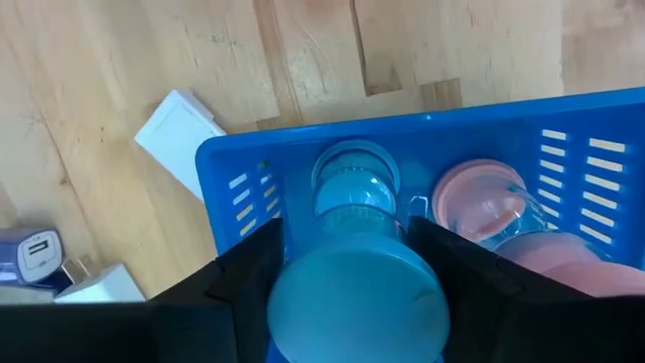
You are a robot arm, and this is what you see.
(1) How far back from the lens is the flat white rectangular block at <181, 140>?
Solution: 15.9 cm.
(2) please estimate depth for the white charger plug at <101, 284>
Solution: 18.6 cm.
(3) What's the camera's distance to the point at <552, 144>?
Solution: 14.0 cm.
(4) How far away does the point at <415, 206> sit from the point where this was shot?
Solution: 16.5 cm.
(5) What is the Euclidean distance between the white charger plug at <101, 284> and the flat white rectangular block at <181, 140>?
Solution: 10.2 cm.
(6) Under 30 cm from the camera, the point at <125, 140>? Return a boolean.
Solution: True
